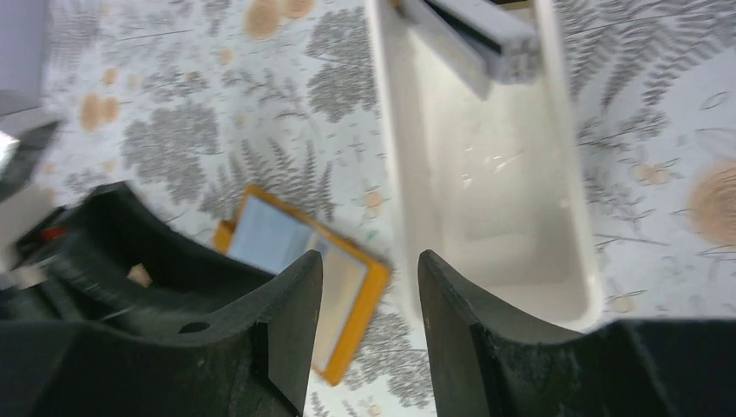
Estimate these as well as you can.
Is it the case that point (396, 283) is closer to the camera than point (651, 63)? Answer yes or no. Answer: no
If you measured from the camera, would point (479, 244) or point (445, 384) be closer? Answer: point (445, 384)
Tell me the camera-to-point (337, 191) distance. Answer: 30.1 cm
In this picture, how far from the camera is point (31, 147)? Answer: 16.1 cm
